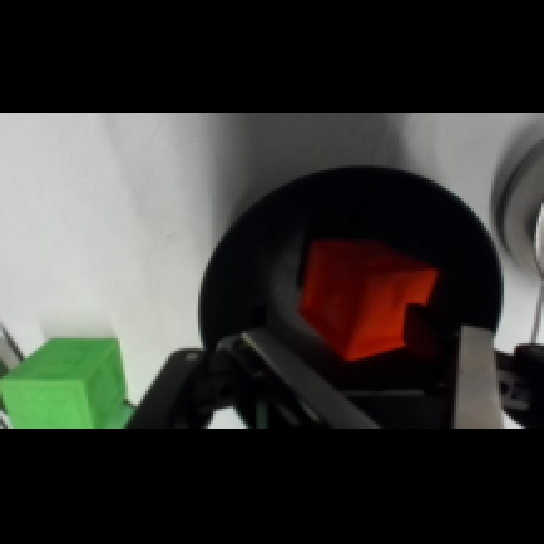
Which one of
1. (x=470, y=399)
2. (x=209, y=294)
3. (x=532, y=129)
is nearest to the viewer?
(x=470, y=399)

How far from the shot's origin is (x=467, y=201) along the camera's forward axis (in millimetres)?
215

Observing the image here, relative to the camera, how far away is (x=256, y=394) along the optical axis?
96mm

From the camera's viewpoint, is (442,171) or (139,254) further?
(139,254)

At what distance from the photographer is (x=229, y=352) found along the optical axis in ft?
0.353

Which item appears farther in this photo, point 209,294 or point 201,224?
point 201,224

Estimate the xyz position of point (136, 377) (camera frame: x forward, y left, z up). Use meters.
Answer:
(0.263, 0.117, -0.091)

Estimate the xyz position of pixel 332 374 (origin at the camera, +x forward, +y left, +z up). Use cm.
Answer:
(23.2, -4.6, -7.9)

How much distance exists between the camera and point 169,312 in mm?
245

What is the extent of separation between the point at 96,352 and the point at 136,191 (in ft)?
0.418

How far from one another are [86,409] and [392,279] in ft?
0.727

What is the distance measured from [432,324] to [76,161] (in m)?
0.240

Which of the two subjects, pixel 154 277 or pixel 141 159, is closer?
pixel 141 159

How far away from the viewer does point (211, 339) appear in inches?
7.28

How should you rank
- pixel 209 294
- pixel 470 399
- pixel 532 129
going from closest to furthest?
1. pixel 470 399
2. pixel 209 294
3. pixel 532 129

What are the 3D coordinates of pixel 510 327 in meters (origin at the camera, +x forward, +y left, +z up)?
(0.243, -0.194, -0.045)

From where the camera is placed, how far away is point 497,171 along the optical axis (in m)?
0.209

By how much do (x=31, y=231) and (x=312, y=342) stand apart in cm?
22.8

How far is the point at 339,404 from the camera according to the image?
2.94 inches

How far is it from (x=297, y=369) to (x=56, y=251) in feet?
0.743

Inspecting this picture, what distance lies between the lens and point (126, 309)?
245mm

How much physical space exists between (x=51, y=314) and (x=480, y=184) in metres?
0.340

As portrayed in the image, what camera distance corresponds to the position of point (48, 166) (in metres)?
0.213
